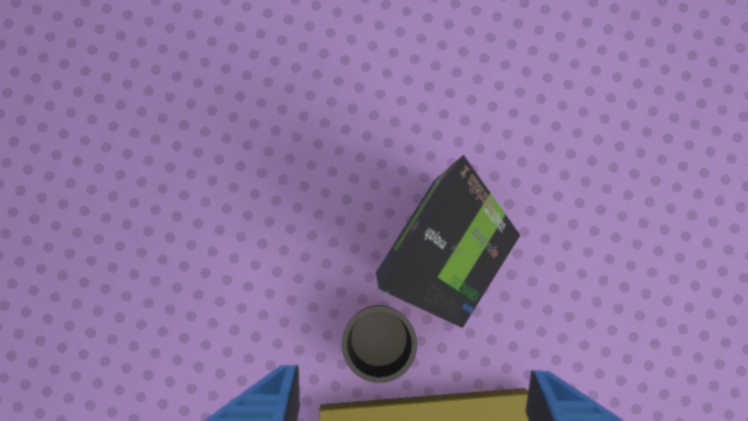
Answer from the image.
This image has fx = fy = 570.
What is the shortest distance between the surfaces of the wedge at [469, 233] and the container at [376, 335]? 0.008 m
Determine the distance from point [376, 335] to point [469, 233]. 0.071 m
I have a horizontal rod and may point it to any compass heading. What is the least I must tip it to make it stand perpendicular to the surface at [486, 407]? 90°
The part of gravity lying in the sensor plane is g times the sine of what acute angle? 3°
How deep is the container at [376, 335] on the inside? 0.015 m
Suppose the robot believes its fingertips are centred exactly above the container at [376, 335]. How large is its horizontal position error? 0.010 m
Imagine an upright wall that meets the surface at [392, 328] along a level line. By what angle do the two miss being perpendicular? 0°
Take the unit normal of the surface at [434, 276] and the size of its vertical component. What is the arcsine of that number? 30°
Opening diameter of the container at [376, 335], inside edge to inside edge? 0.027 m
